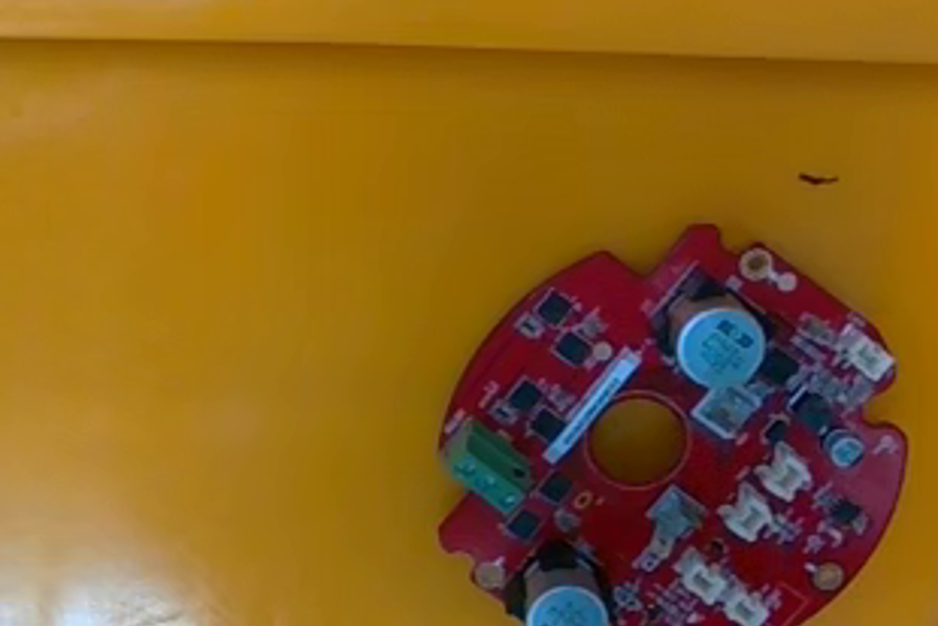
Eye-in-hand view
width of the circuit board near [782, 482]: 4 inches
